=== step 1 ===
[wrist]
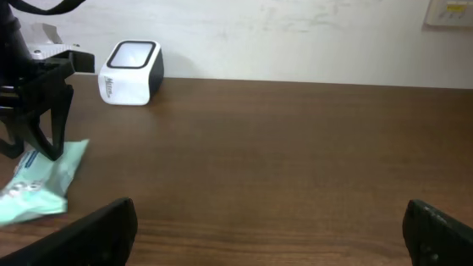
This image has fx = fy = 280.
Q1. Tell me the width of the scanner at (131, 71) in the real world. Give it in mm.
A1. 118 millimetres

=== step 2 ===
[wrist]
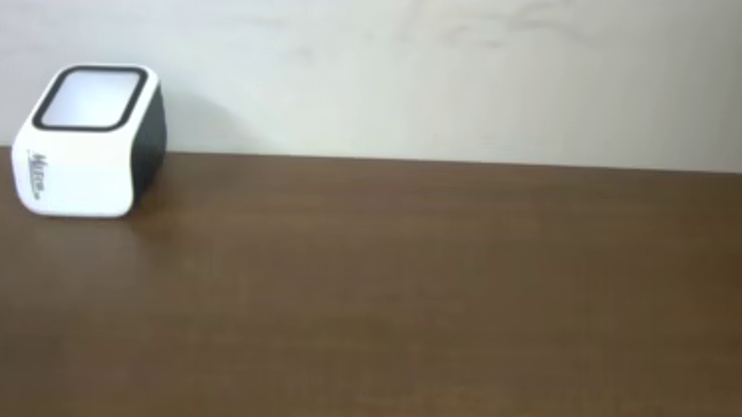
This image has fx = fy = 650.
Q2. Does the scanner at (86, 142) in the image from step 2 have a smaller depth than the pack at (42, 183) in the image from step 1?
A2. No

